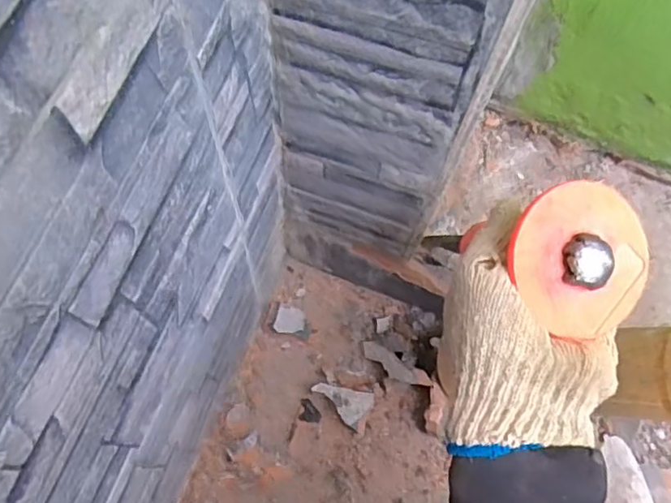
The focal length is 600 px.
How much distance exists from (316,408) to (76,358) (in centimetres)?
33.5

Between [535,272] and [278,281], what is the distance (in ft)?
0.90

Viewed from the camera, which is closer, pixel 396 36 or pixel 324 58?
pixel 396 36

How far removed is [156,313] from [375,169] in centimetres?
15.1

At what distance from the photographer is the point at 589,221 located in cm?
30.4

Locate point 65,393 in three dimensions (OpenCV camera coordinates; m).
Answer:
(-0.089, 0.047, 0.193)

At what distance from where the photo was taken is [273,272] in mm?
496

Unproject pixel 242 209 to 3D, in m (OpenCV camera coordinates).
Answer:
(-0.051, -0.023, 0.323)

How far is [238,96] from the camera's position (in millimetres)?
255

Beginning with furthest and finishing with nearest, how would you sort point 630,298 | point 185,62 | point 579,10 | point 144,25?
1. point 579,10
2. point 630,298
3. point 185,62
4. point 144,25

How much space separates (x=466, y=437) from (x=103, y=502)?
0.561ft

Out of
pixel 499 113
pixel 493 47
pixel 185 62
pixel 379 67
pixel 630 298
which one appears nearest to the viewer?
pixel 185 62

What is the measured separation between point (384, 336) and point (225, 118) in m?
0.32

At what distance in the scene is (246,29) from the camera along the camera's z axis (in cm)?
23.5

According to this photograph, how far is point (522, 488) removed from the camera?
0.27 m

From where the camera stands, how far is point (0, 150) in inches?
4.74

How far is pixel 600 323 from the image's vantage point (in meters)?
0.31

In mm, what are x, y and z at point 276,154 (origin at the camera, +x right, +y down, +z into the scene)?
(-35, -57, 350)

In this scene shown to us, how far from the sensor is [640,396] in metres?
0.37

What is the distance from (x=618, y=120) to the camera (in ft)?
1.48

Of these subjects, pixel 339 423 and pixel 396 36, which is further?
pixel 339 423

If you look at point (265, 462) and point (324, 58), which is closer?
point (324, 58)

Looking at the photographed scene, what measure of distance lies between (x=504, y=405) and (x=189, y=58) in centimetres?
19.9
